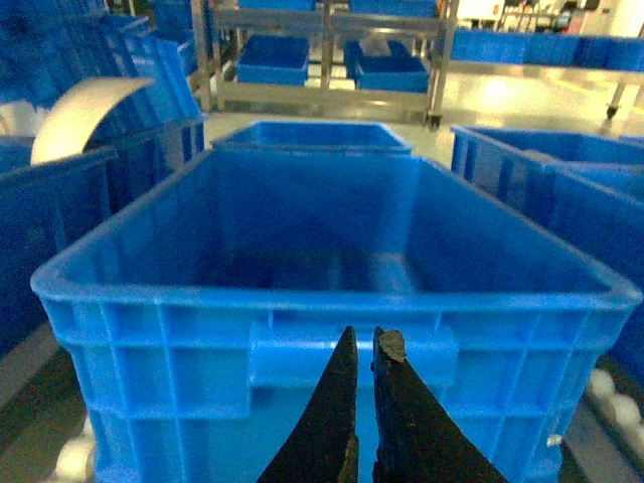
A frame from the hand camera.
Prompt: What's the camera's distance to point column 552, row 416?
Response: about 247 mm

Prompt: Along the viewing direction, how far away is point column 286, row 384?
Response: about 199 mm

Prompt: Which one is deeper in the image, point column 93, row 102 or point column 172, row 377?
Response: point column 93, row 102

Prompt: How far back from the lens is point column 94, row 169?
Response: about 521 mm

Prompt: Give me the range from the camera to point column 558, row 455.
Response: about 269 mm

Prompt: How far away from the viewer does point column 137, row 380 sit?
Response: about 215 mm

